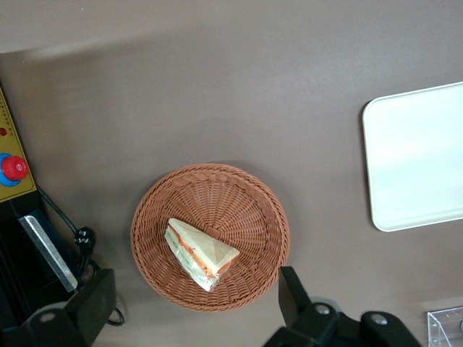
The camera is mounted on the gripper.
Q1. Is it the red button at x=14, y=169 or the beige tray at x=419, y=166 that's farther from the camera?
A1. beige tray

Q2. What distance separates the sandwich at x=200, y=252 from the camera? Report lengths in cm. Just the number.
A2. 47.2

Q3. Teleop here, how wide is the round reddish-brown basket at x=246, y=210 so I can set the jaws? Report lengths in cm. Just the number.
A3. 29.2

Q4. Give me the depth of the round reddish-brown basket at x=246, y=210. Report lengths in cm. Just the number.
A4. 54.8

